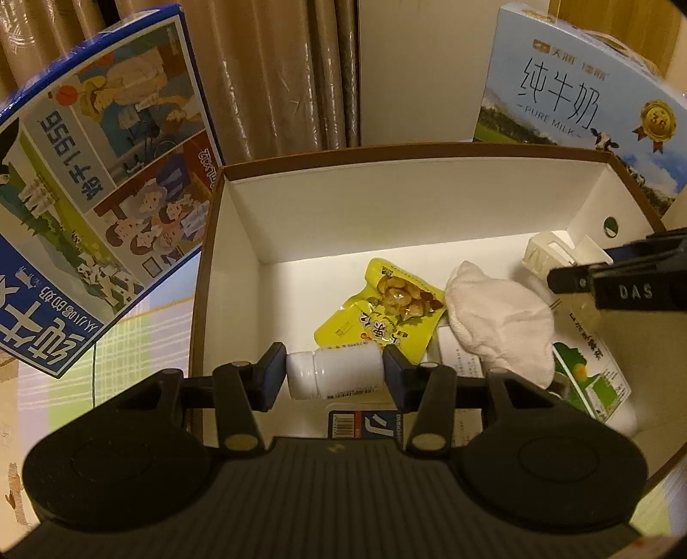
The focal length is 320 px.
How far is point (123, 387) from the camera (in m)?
0.231
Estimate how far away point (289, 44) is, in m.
0.891
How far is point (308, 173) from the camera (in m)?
0.209
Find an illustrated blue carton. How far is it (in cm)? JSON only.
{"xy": [95, 181], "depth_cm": 17.5}
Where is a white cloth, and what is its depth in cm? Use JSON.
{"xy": [498, 318], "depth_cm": 19.6}
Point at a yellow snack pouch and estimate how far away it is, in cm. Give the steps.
Pixel: (387, 314)
Edges: (346, 300), (429, 342)
Apparent size = √((429 − 346)² + (342 − 300)²) = 93 px
Actual size ≈ 7.3 cm
Depth = focal length × actual size ÷ apparent size = 320 × 7.3 ÷ 93 = 25.1 cm
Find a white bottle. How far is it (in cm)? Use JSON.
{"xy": [335, 372], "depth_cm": 13.9}
